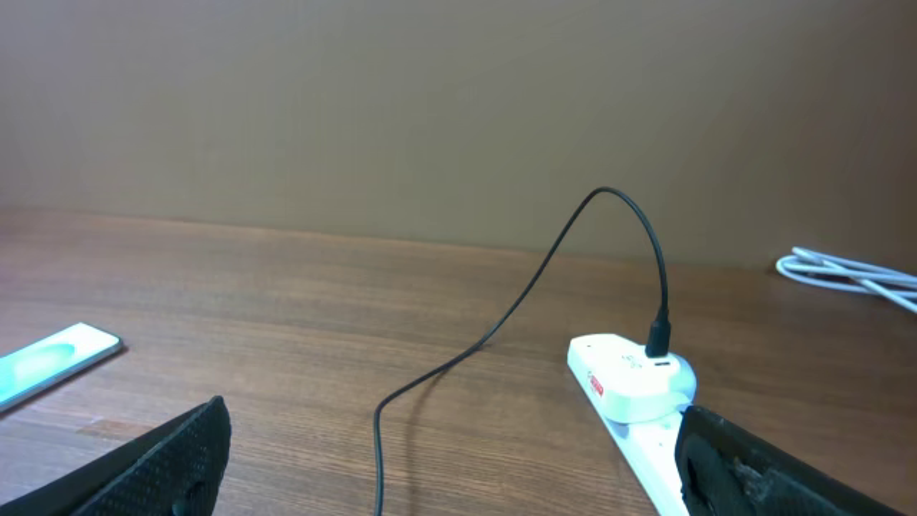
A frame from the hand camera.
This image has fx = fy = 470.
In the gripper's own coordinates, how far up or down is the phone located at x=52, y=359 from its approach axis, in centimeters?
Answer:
down 17
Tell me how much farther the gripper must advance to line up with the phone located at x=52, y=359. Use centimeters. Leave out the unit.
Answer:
24
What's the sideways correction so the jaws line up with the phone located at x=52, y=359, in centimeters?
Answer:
left 34
